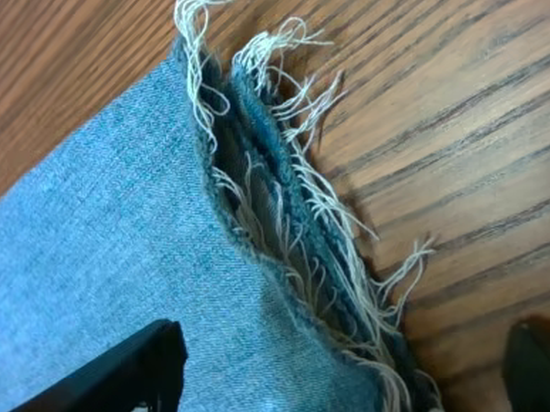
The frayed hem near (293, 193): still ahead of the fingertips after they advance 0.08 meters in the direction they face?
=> no
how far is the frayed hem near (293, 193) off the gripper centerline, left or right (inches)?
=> 0.5 to the left
